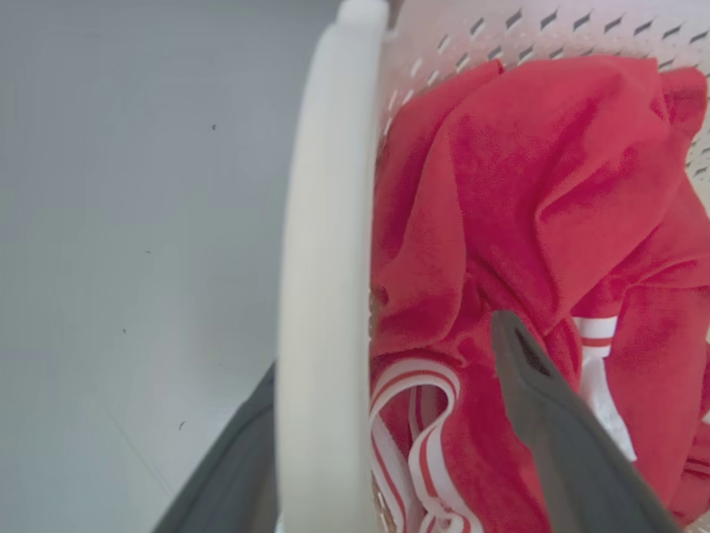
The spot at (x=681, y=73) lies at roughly 12.2 cm from the camera.
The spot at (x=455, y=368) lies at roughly 12.7 cm from the camera.
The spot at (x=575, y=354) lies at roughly 12.8 cm from the camera.
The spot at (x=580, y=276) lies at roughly 12.0 cm from the camera.
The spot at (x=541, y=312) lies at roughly 12.3 cm from the camera.
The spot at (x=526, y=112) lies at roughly 11.4 cm from the camera.
